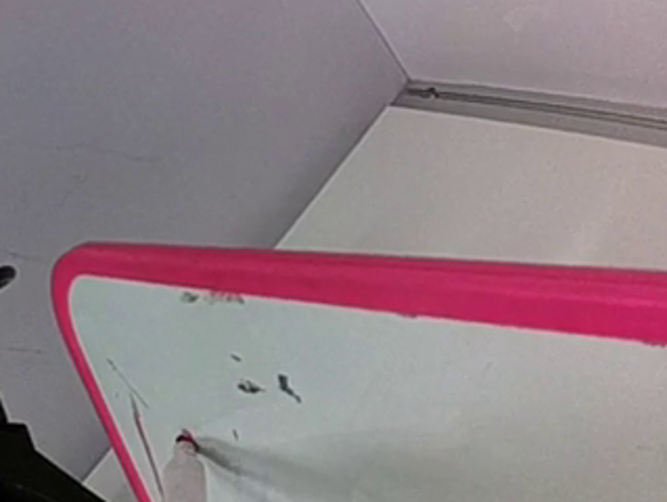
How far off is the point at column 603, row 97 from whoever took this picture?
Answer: 532mm
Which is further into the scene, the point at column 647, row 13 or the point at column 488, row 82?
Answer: the point at column 488, row 82
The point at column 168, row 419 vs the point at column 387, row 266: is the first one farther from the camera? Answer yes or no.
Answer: yes
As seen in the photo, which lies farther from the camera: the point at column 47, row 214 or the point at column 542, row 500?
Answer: the point at column 47, row 214
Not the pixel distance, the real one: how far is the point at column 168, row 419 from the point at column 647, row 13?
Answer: 430mm
